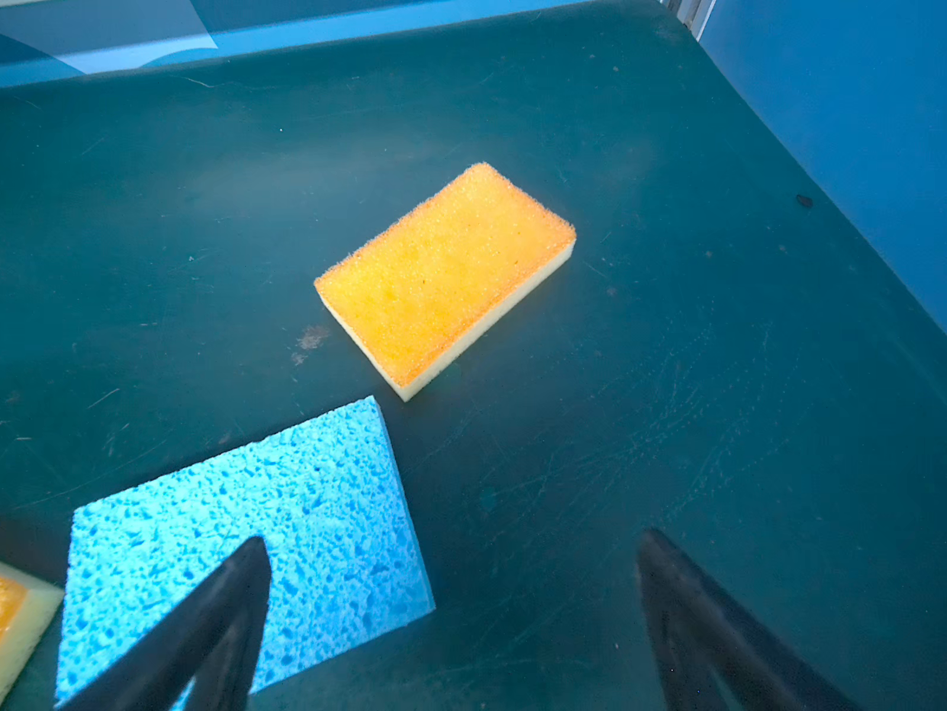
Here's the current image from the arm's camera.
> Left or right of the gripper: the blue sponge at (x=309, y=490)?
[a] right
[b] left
b
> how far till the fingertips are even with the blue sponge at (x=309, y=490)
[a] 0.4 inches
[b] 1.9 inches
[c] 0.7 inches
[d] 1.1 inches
b
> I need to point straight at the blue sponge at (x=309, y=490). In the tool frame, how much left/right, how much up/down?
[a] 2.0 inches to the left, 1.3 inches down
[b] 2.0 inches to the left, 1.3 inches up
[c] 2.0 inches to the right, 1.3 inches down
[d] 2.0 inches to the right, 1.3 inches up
a
